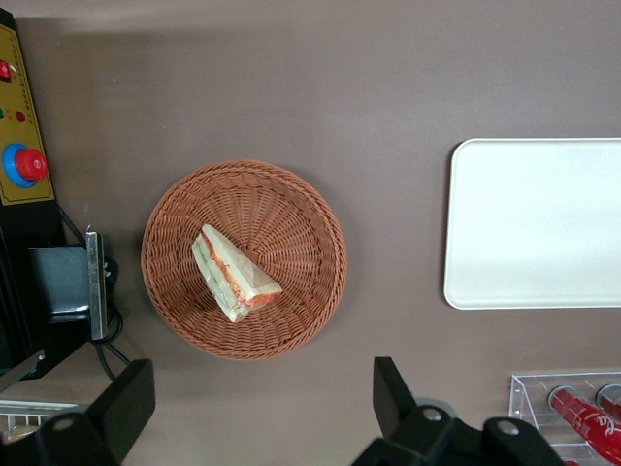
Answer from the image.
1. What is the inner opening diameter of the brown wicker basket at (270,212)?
0.275 metres.
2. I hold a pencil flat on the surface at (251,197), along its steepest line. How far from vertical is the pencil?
87°.
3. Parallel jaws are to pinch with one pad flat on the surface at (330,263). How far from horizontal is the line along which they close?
30°.
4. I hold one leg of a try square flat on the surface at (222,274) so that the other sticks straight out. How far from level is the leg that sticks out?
48°.
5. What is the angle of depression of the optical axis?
80°.
